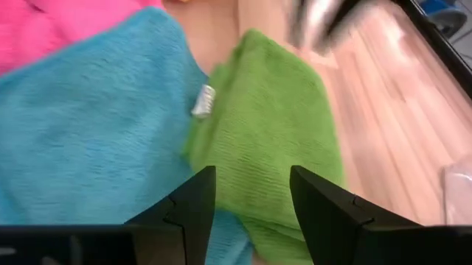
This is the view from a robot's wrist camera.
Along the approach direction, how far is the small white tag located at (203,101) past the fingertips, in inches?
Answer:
2.8 in
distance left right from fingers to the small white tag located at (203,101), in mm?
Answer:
Left: 32 mm
